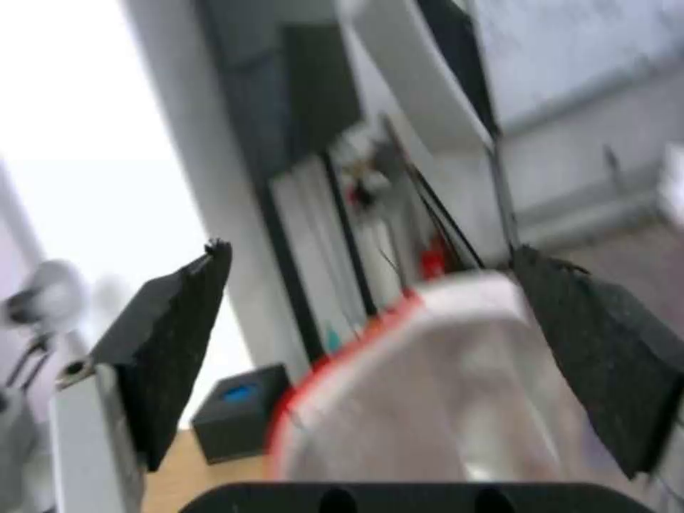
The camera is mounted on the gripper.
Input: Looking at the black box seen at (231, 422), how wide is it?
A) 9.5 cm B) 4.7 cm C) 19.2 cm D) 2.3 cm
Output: C) 19.2 cm
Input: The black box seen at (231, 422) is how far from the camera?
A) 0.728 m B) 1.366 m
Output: A) 0.728 m
